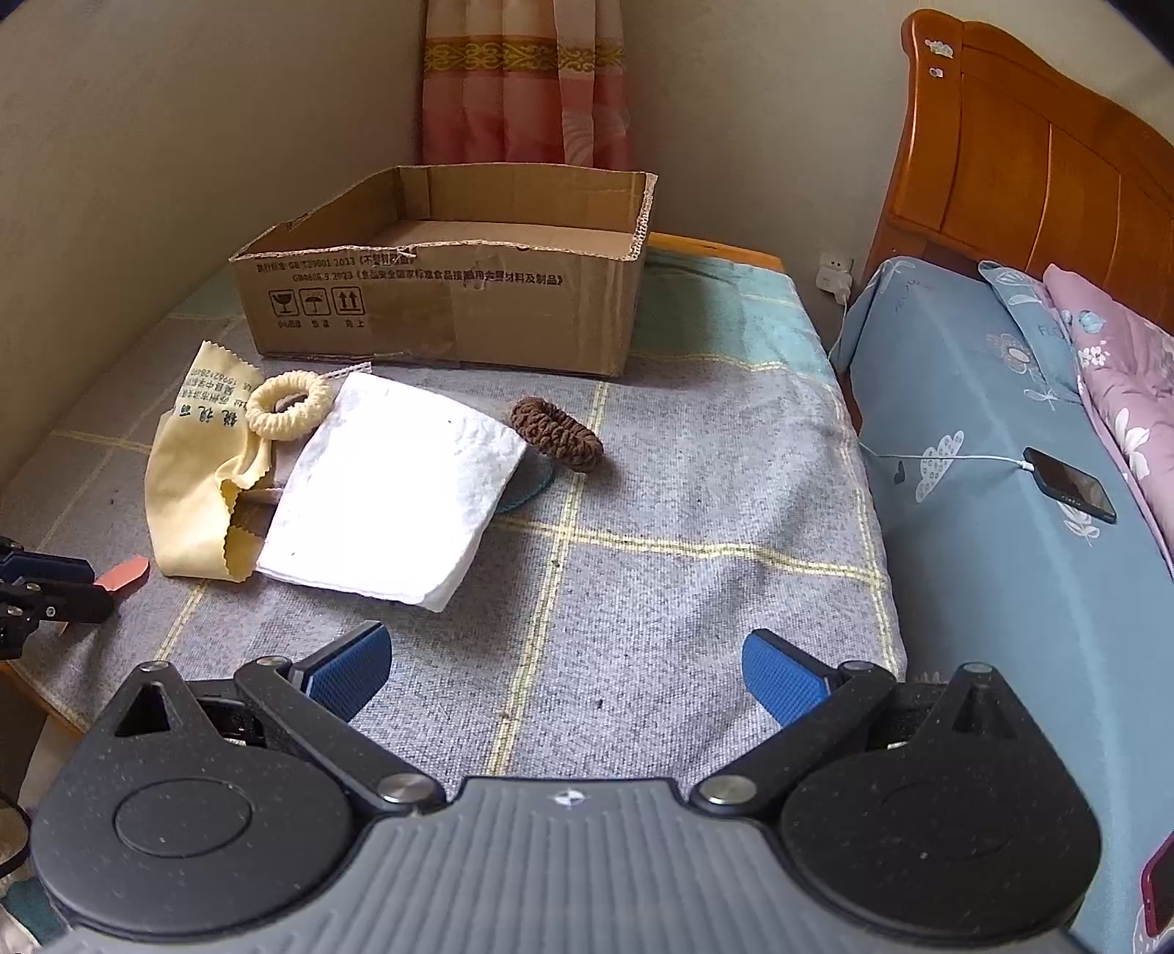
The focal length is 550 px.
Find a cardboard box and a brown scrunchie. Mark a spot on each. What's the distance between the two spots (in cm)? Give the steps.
Cardboard box: at (491, 263), depth ≈ 26.0 cm
Brown scrunchie: at (536, 419), depth ≈ 23.9 cm
Offset in the image plane ≈ 9.0 cm
Depth offset = 26.0 − 23.9 = 2.1 cm
Distance = √(offset in the image plane² + depth offset²) = √(9.0² + 2.1²) = 9.2 cm
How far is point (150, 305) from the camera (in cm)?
37.3
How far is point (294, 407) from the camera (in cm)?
23.1
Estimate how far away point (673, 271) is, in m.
0.424
